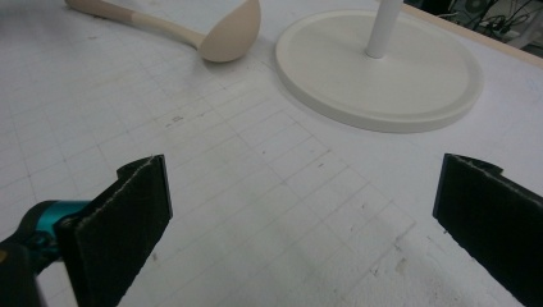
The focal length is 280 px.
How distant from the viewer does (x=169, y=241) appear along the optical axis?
169 millimetres

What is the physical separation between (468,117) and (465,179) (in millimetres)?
209

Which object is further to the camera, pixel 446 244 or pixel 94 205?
pixel 446 244

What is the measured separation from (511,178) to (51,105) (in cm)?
38.1

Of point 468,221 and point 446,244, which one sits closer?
point 468,221

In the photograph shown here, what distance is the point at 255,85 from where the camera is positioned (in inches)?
10.63

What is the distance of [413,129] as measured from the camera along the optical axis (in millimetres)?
229

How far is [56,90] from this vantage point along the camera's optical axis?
0.859 ft

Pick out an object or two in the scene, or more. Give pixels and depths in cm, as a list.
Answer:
- spoon [218, 35]: 25.7 cm

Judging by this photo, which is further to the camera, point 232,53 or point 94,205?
point 232,53

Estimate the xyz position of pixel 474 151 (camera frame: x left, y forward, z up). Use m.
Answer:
(-0.161, 0.219, 0.001)

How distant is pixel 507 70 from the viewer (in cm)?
29.3

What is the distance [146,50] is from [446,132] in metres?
0.312

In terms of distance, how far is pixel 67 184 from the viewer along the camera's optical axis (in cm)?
19.4

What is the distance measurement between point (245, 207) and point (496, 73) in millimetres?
299

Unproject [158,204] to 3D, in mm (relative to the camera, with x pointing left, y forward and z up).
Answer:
(36, 88, -16)

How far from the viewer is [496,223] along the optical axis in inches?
2.73

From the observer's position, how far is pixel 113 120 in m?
0.236
